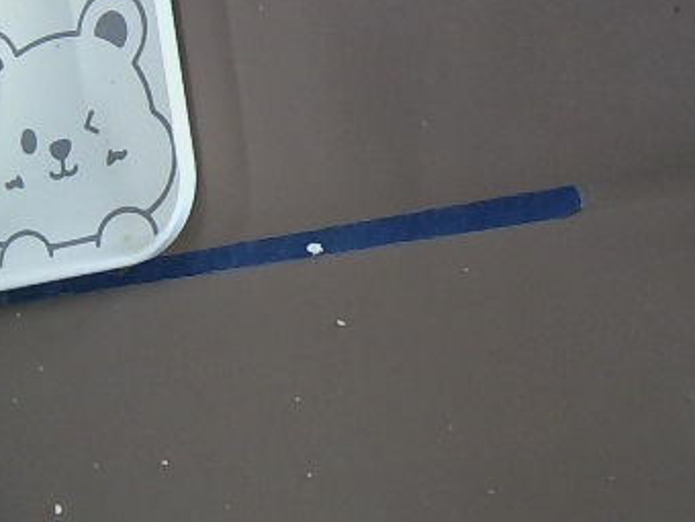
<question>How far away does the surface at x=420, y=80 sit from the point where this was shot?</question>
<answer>It's 320 millimeters away.</answer>
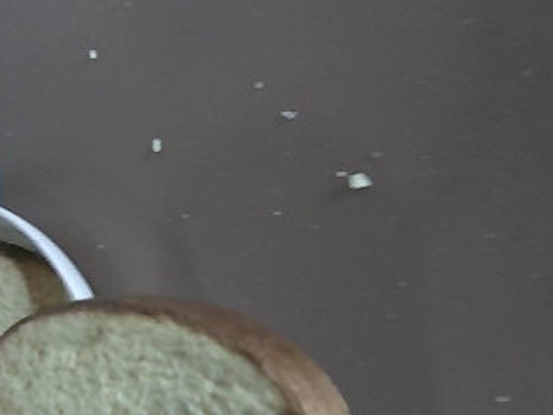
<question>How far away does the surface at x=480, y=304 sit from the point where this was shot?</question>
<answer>It's 248 millimeters away.</answer>
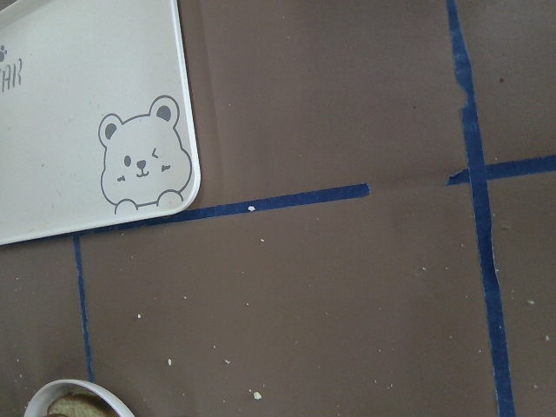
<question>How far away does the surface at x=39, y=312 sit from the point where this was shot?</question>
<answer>It's 470 millimeters away.</answer>
